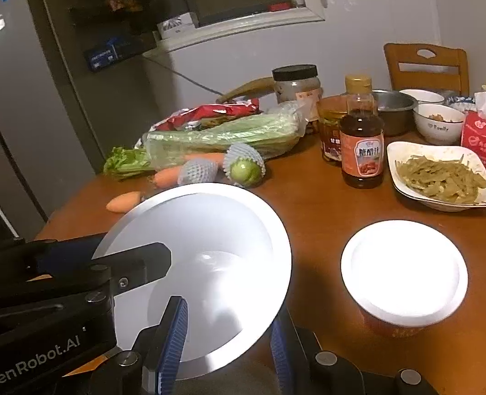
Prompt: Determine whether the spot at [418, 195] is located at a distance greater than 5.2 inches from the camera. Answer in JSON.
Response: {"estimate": true}

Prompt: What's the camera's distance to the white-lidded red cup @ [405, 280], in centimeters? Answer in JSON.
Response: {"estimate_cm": 20.1}

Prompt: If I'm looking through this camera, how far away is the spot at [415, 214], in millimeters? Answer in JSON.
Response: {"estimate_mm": 310}

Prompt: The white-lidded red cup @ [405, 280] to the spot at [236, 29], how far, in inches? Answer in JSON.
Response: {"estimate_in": 53.0}

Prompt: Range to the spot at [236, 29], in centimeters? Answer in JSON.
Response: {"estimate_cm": 120.6}

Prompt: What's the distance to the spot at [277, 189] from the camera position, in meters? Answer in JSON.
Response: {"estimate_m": 0.418}

